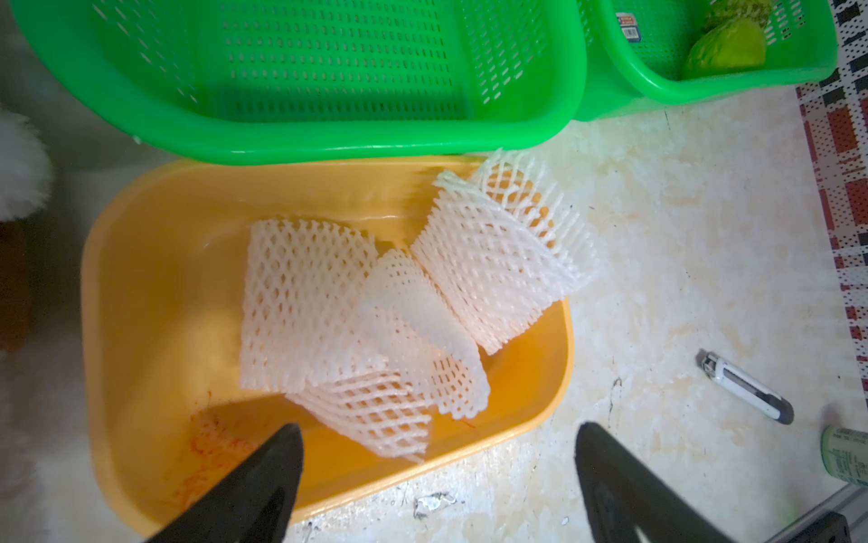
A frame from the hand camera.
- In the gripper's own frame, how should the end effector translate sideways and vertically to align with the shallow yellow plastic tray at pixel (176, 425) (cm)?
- It's 13.8 centimetres to the left and 5.3 centimetres down.
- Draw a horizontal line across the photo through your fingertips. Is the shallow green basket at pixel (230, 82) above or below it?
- The shallow green basket at pixel (230, 82) appears above the fingertips in the photo.
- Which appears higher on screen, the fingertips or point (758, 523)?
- In the shot, the fingertips appear higher than point (758, 523).
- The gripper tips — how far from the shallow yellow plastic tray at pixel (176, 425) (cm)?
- 15.5 centimetres.
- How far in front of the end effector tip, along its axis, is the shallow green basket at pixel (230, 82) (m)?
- Roughly 0.175 metres.
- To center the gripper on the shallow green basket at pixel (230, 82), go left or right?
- The shallow green basket at pixel (230, 82)? left.
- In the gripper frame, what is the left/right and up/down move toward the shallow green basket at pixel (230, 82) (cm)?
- To center the shallow green basket at pixel (230, 82) on the tool axis, the gripper moves 14.1 centimetres to the left and 10.0 centimetres up.
